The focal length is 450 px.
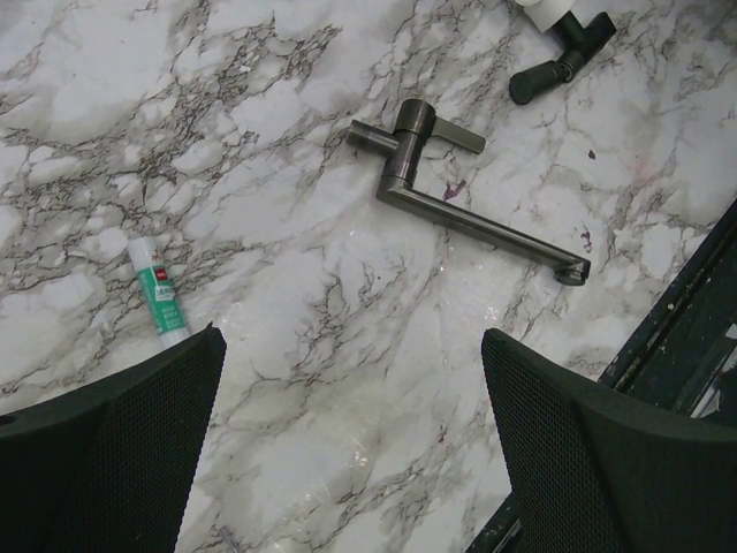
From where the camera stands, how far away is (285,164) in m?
0.362

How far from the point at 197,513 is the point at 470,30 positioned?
460mm

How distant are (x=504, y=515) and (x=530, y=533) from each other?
0.297 m

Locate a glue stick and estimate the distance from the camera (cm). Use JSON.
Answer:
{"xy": [158, 302], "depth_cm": 31.2}

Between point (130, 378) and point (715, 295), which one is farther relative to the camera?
point (715, 295)

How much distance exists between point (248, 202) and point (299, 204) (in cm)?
4.0

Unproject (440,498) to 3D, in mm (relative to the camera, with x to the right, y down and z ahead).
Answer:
(54, 170, 354)

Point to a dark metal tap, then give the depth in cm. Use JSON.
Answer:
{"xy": [470, 220], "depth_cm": 36.1}

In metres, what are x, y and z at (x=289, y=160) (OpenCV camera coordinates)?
(-0.067, -0.098, 0.363)

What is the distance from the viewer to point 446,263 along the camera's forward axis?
0.379 meters

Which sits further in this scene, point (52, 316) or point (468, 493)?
point (468, 493)

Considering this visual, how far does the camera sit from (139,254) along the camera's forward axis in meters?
0.315

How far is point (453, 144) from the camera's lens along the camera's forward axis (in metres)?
0.394

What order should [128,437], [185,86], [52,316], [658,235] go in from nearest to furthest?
[128,437] → [52,316] → [185,86] → [658,235]

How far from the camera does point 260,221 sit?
35.2cm

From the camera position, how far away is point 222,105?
1.173 ft

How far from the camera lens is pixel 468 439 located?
0.365 metres

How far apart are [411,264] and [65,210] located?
263 millimetres

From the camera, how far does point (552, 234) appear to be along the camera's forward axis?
0.404m
